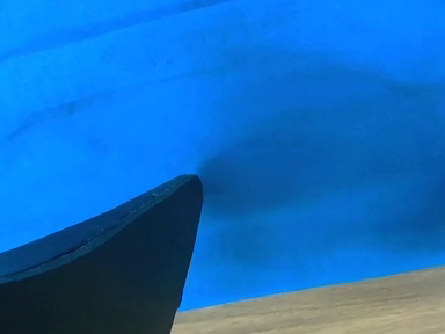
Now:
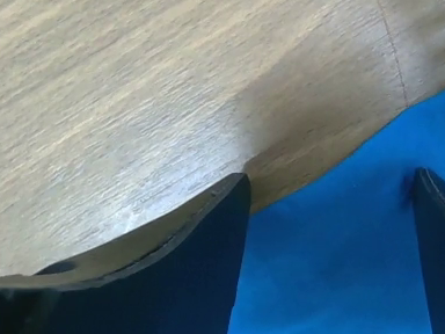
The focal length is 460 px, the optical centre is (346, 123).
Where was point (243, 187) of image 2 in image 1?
on the gripper
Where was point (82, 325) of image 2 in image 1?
on the gripper
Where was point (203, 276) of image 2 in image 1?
on the gripper
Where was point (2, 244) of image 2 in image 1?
out of view
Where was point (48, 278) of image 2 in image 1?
on the gripper
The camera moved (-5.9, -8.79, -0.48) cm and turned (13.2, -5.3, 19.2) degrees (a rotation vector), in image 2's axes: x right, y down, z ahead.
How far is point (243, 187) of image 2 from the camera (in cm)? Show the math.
Same point in image 1: it moves with the camera, so can't triangulate
Estimated depth: about 13.8 cm
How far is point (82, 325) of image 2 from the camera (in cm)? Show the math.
Same point in image 1: it moves with the camera, so can't triangulate
Estimated depth: about 5.6 cm
